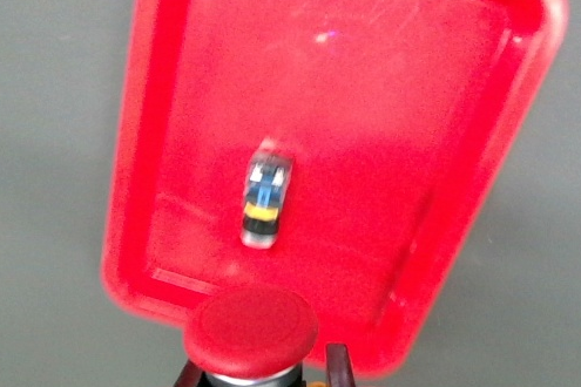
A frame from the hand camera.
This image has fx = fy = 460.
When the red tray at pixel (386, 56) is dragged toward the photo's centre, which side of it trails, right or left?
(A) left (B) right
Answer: (B) right
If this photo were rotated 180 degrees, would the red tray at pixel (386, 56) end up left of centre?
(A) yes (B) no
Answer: (A) yes
